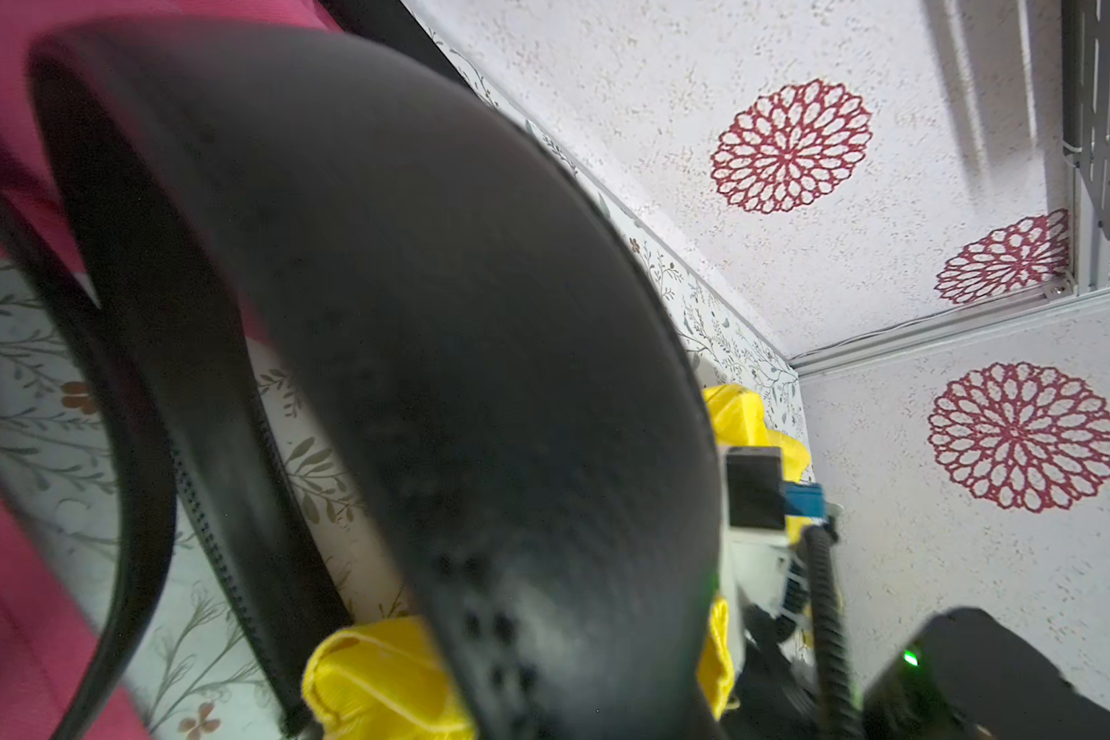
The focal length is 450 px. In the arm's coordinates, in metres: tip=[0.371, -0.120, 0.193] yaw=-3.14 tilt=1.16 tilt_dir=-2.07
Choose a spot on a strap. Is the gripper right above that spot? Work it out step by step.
Strap: at (152, 545)
Going straight down, the gripper lands at: (310, 598)
Offset right in the picture ~ -0.059 m
Offset up in the picture ~ 0.017 m
Picture right, in the arm's axes = (cos(yaw), sin(yaw)) = (cos(-3.14), sin(-3.14)) = (-1.000, -0.002)
Picture up, in the arm's axes = (-sin(yaw), cos(yaw)) = (0.002, -1.000)
Move = offset right * picture right + offset up * picture up = -0.059 * (-1.000, -0.002) + 0.017 * (0.002, -1.000) = (0.059, -0.017) m
New position = tip + move = (0.371, -0.120) + (0.059, -0.017) = (0.430, -0.137) m
Length of the move = sqrt(0.059**2 + (-0.017)**2) = 0.061 m
Lined up (within 0.02 m)? 0.061 >= 0.02, so no
